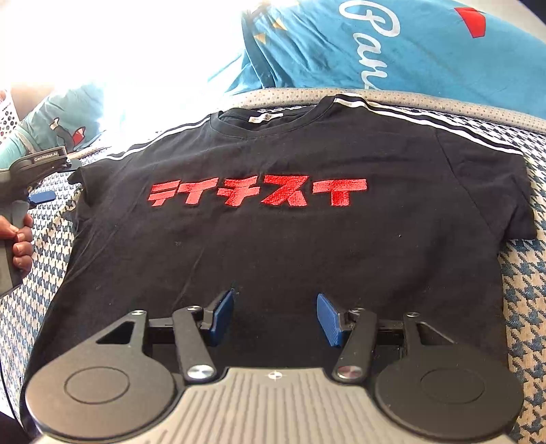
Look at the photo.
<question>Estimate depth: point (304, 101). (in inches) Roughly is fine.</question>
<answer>Approx. 12 inches.</answer>
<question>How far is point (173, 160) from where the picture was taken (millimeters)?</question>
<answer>Approx. 272 millimeters.</answer>
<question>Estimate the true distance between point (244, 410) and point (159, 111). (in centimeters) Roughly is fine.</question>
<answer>Approx. 45 centimeters.</answer>
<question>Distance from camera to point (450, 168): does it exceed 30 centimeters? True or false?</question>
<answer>False.</answer>
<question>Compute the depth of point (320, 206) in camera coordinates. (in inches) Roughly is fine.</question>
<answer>Approx. 8 inches.</answer>
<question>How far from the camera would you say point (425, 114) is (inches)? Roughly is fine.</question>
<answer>Approx. 9 inches.</answer>
